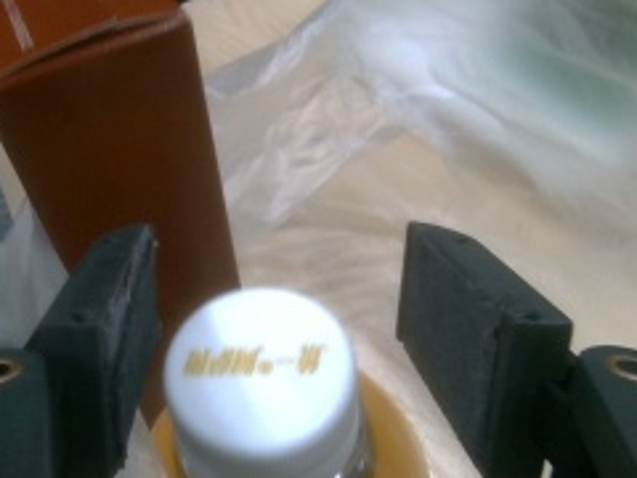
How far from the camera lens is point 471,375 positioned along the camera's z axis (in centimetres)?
8.4

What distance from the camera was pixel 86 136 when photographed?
12.6 cm

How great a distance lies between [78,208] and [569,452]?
4.47 inches

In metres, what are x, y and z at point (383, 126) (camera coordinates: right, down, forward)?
(0.029, -0.053, 0.278)

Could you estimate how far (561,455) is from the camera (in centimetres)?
7.5

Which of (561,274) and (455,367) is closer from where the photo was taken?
(455,367)

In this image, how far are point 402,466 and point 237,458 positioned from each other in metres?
0.046

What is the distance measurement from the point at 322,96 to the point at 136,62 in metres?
0.155

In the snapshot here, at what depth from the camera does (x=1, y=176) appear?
38.1 cm

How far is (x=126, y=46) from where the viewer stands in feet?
0.390

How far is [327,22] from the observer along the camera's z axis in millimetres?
231

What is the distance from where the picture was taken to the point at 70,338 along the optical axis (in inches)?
2.62

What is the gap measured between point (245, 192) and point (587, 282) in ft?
0.575

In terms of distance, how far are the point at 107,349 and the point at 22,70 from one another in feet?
0.243

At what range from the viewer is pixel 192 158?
0.478 ft

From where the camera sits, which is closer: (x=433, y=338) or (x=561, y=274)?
(x=433, y=338)

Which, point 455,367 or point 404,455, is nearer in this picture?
point 455,367

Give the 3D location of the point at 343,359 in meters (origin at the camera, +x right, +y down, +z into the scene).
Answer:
(0.003, 0.018, 0.087)

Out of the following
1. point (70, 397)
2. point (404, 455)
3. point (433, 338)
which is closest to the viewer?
point (70, 397)

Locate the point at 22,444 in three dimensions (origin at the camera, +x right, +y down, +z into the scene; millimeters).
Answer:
(-28, 20, 52)

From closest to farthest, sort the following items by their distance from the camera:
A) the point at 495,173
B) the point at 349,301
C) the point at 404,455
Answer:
1. the point at 404,455
2. the point at 349,301
3. the point at 495,173

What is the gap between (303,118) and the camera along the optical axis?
0.271 m

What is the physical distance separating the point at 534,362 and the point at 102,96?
3.89 inches
